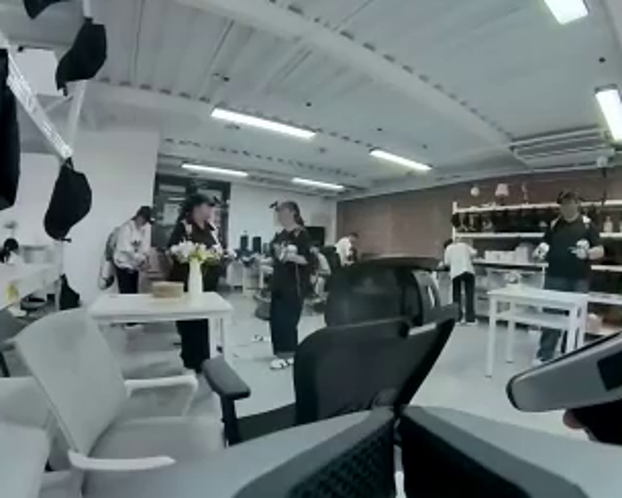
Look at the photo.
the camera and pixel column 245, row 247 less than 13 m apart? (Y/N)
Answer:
Y
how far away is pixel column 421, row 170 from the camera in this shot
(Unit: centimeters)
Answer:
452
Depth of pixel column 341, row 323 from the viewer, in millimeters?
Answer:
624
